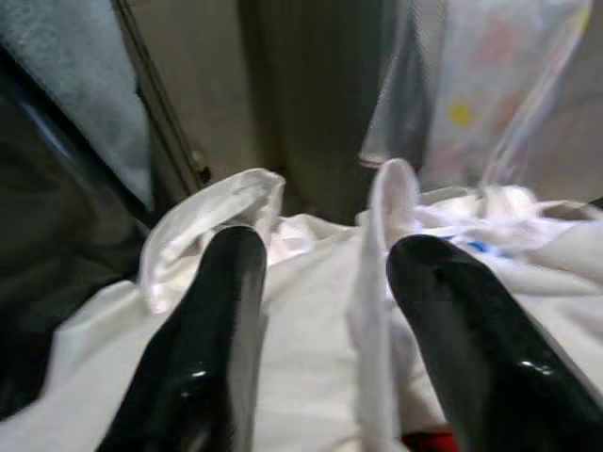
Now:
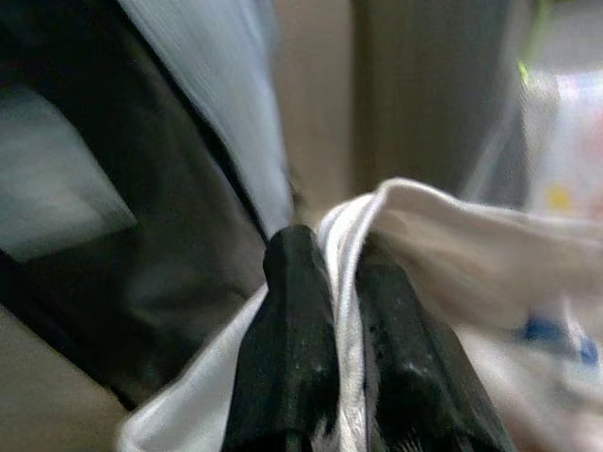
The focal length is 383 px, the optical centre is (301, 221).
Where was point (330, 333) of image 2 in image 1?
on the gripper
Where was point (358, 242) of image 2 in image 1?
moved
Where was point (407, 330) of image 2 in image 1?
on the gripper
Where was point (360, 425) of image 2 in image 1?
moved
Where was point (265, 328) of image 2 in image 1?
on the gripper
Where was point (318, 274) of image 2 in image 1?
on the gripper
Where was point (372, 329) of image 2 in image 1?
on the gripper
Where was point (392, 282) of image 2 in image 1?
on the gripper
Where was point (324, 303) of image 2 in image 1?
on the gripper
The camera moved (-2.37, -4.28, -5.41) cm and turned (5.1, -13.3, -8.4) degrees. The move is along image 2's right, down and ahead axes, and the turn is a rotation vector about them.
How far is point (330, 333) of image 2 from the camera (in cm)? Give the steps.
Same point in image 1: it moves with the camera, so can't triangulate
Depth ≈ 6.4 cm
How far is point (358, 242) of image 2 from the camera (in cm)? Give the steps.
Same point in image 1: it moved, so can't triangulate
Depth ≈ 8.1 cm
